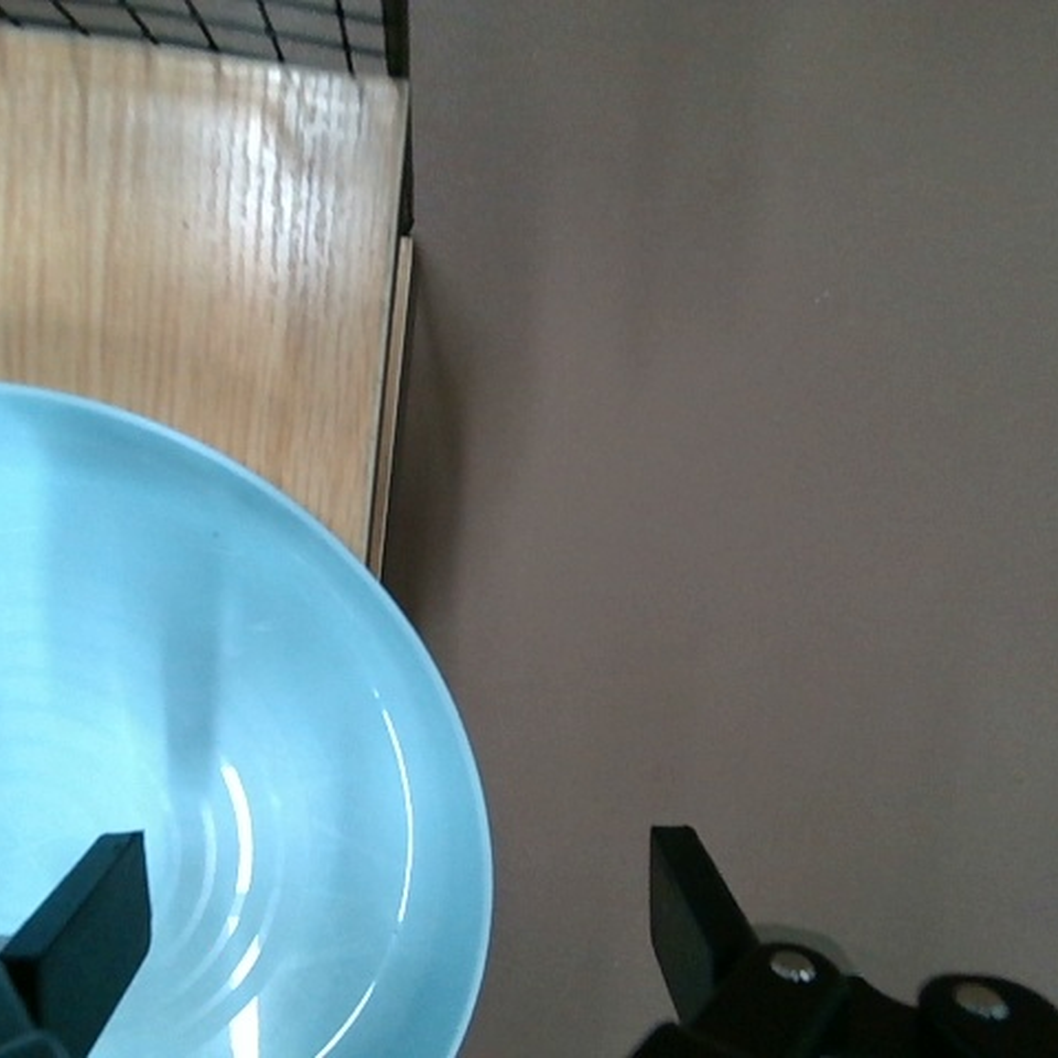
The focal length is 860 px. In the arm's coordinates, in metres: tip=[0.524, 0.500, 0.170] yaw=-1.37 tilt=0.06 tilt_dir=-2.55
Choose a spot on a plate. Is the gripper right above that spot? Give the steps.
Plate: at (9, 662)
Going straight down, the gripper lands at: (399, 836)
Error right in the image ~ -0.073 m
Error up in the image ~ 0.036 m
Image right, in the arm's axes = (cos(yaw), sin(yaw)) = (cos(-1.37), sin(-1.37)) = (0.199, -0.980)
Image up, in the arm's axes = (-sin(yaw), cos(yaw)) = (0.980, 0.199)
Move = error right * image right + error up * image up = -0.073 * (0.199, -0.980) + 0.036 * (0.980, 0.199) = (0.021, 0.079) m
New position = tip + move = (0.524, 0.500) + (0.021, 0.079) = (0.545, 0.579) m
Length of the move = sqrt(0.021**2 + 0.079**2) = 0.082 m
Lined up (within 0.02 m)? 0.082 >= 0.02, so no
